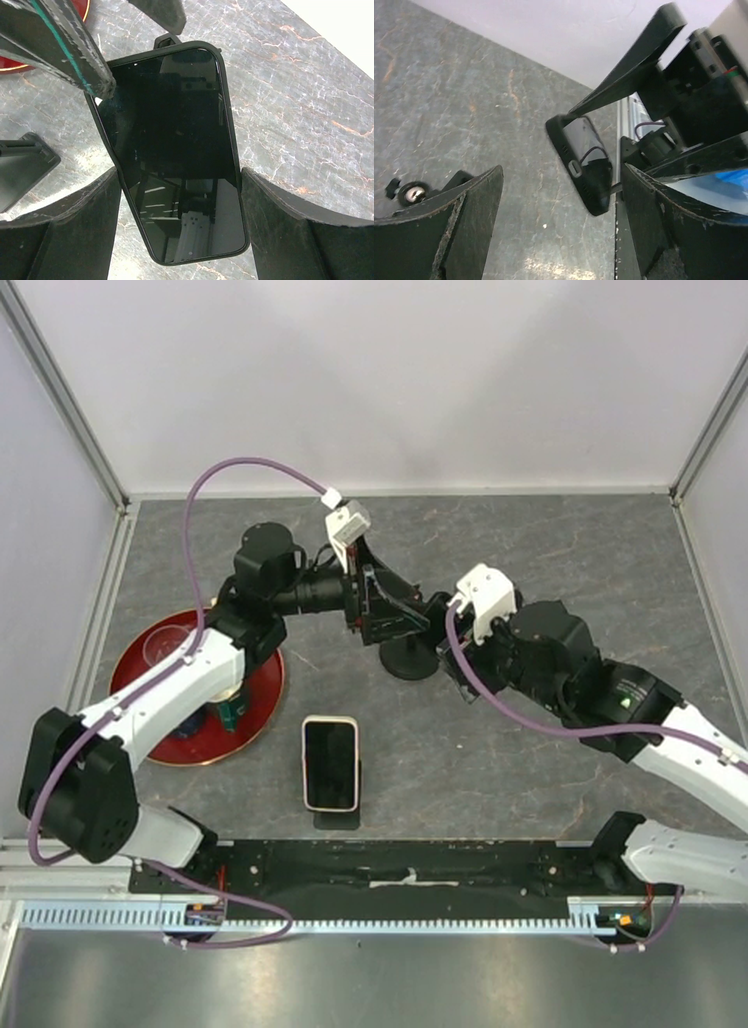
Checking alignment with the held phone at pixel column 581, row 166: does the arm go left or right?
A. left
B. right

B

